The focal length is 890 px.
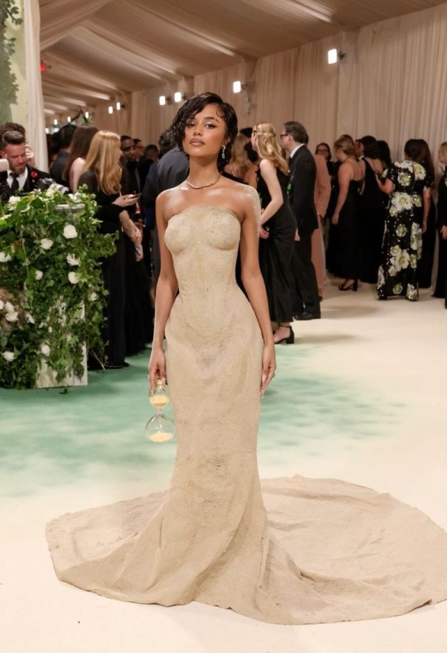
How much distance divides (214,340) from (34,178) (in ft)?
11.6

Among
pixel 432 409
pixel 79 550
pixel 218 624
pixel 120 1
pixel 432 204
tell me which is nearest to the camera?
pixel 218 624

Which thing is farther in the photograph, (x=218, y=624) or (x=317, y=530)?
(x=317, y=530)

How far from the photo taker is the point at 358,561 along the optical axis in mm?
3117

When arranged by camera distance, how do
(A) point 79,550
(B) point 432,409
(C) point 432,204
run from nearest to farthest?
(A) point 79,550 → (B) point 432,409 → (C) point 432,204

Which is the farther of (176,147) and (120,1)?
(120,1)

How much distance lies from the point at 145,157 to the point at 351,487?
8751 mm

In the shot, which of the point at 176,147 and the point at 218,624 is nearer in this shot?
the point at 218,624

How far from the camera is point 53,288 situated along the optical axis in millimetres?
5457

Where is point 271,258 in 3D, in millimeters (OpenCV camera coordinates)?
(375, -532, 6957)

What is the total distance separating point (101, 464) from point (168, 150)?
112 inches

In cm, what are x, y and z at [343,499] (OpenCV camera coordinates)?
(50, 72, 368)

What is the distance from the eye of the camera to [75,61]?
1836 cm

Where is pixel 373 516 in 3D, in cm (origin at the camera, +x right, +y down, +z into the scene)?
(59, 75, 351)

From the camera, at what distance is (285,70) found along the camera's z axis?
13953mm

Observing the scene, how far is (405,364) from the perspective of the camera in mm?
6445

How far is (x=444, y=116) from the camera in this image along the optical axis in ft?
34.2

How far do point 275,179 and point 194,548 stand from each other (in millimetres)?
4154

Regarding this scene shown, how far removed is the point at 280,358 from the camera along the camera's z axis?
21.7ft

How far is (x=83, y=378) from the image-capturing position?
224 inches

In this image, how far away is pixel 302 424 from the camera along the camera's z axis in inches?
193

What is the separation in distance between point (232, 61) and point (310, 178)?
7.77 m

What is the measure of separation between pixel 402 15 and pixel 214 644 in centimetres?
994
